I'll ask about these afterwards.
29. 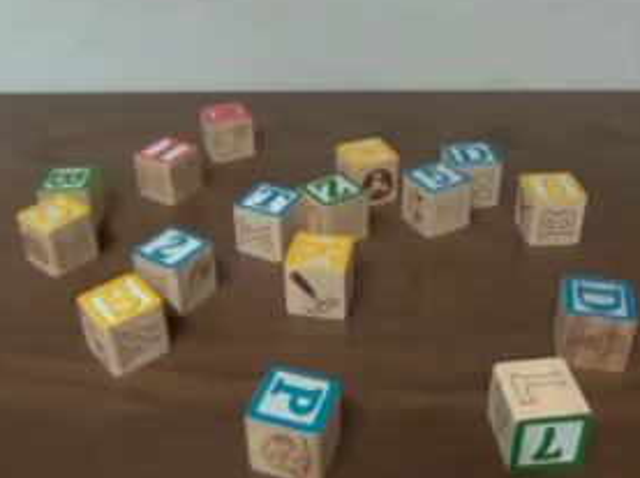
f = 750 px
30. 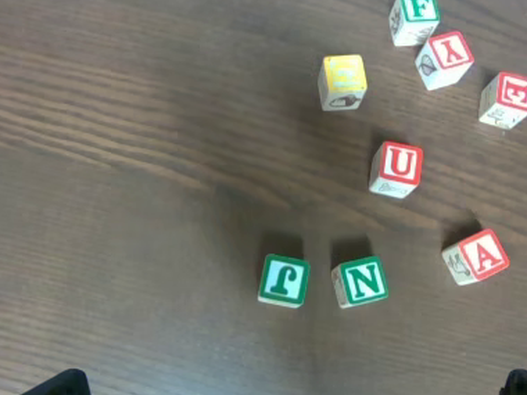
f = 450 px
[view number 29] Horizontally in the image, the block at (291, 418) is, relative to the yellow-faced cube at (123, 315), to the right.
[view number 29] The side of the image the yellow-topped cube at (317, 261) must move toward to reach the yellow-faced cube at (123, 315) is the left.
